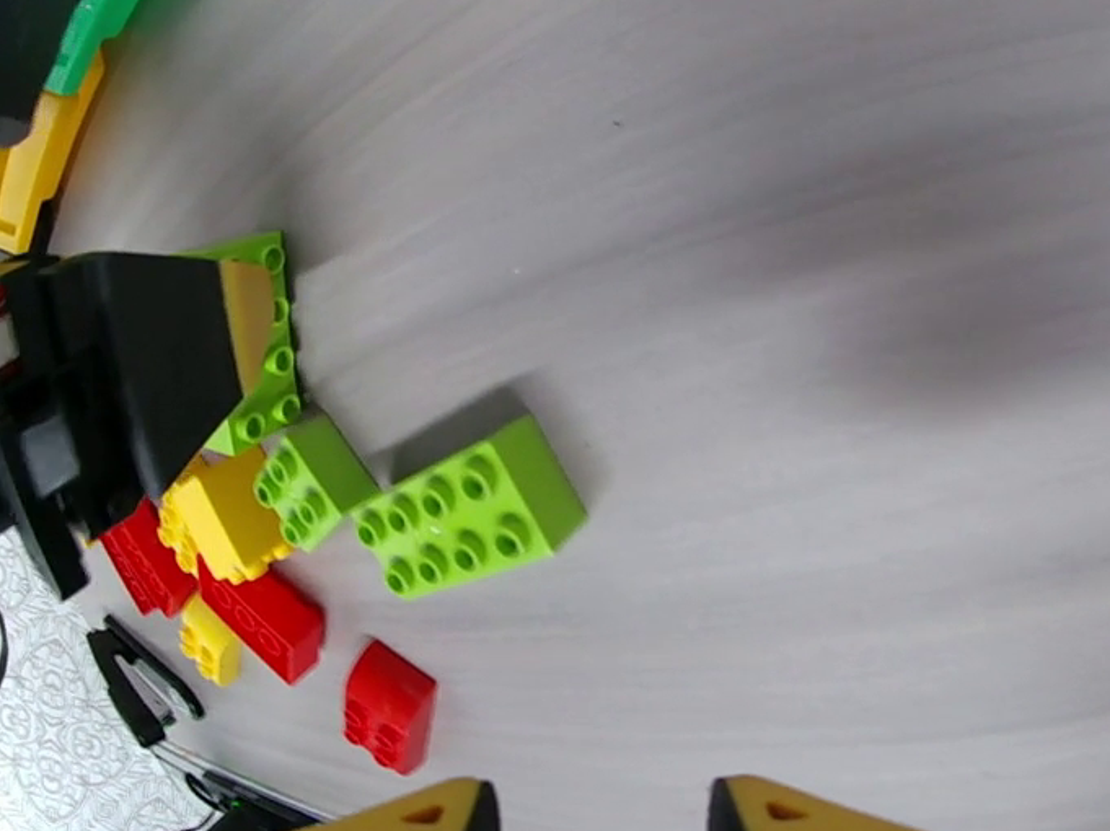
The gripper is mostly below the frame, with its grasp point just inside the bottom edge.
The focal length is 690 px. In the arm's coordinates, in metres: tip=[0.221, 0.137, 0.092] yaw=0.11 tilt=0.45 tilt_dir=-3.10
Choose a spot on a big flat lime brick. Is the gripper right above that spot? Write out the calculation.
Big flat lime brick: at (475, 523)
Going straight down, the gripper lands at: (779, 540)
Offset right in the picture ≈ -0.072 m
Offset up in the picture ≈ -0.002 m
Picture right, in the arm's axes = (cos(yaw), sin(yaw)) = (cos(0.11), sin(0.11)) = (0.994, 0.110)
Picture up, in the arm's axes = (-sin(yaw), cos(yaw)) = (-0.110, 0.994)
Move = offset right · picture right + offset up · picture up = -0.072 · (0.994, 0.110) + (-0.002) · (-0.110, 0.994) = (-0.071, -0.010) m
Goal = tip + move = (0.221, 0.137) + (-0.071, -0.010) = (0.150, 0.127) m
Length of the move = √((-0.071)² + (-0.010)²) = 0.072 m
Lined up (within 0.02 m)? 0.072 ≥ 0.02, so no
